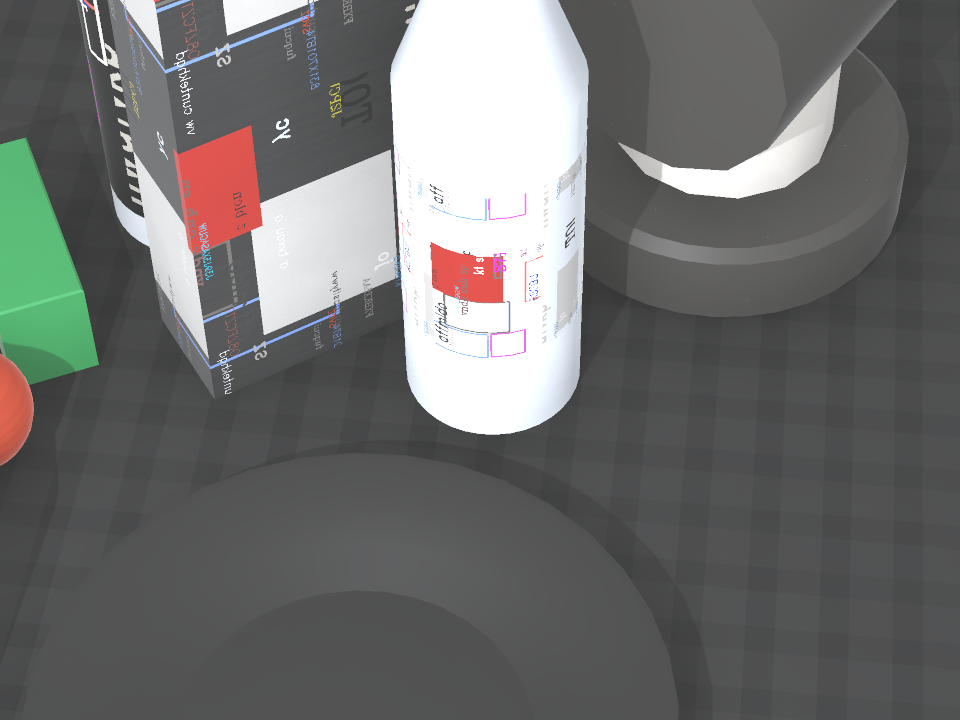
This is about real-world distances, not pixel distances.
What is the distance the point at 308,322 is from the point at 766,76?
0.181 meters

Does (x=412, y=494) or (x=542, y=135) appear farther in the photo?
(x=412, y=494)

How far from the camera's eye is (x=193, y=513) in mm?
779

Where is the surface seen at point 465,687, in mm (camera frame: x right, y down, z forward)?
(-4, 101, 755)

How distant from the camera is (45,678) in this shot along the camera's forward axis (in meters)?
0.739

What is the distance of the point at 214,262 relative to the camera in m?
0.786

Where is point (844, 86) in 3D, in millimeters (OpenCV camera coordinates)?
(132, -99, 880)

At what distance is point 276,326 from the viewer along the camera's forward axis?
32.45 inches

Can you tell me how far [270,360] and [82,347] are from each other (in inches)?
2.54

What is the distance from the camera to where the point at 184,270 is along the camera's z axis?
2.616ft

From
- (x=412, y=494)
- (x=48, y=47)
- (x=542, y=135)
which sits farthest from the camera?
(x=48, y=47)

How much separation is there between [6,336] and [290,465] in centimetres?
11.0

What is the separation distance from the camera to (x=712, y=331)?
33.55 inches

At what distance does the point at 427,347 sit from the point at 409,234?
0.049 metres

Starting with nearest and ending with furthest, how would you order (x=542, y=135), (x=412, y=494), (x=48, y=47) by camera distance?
(x=542, y=135), (x=412, y=494), (x=48, y=47)

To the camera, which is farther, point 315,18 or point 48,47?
point 48,47

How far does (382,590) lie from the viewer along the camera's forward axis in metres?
0.778

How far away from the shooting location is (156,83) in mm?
732

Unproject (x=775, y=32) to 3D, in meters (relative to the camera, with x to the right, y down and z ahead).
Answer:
(0.091, -0.100, 0.747)

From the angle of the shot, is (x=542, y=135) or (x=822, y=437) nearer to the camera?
(x=542, y=135)

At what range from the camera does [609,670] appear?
2.446 feet

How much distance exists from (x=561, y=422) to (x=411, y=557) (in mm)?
80

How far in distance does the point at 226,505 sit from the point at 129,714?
77 mm
